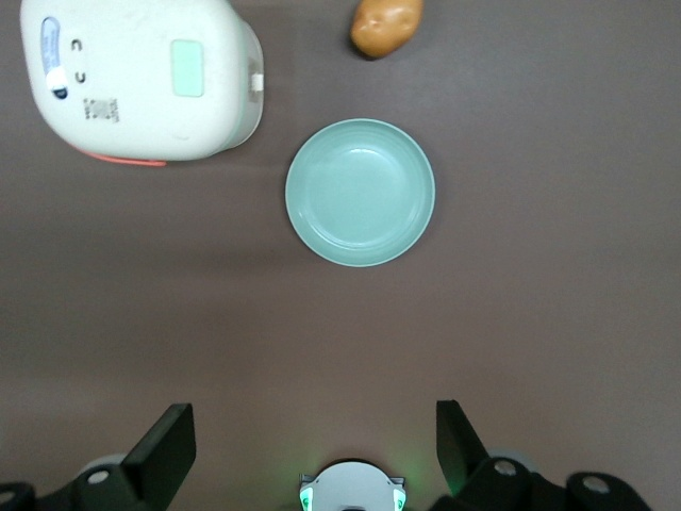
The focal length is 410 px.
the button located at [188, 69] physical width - 2.6 cm
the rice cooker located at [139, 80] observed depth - 35.3 cm
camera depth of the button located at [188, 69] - 35.1 cm
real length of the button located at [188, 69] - 4.5 cm
